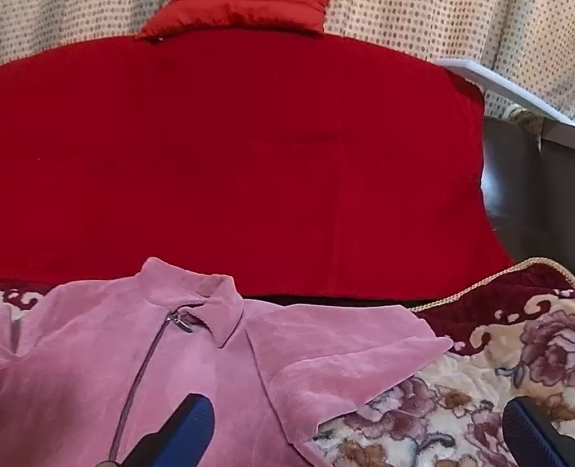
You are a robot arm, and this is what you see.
> Under 20 in from the camera, the floral blanket @ (490, 449)?
Yep.
> depth from camera for point (199, 302)
Measure in inches. Tell me briefly.
Roughly 19 in from the viewpoint.
> Could you estimate how far point (91, 448) is from the camera in inches? Tell me briefly.
Approximately 10 in.
> closest to cam between point (392, 69) and point (154, 414)? Answer in a sentence.
It's point (154, 414).
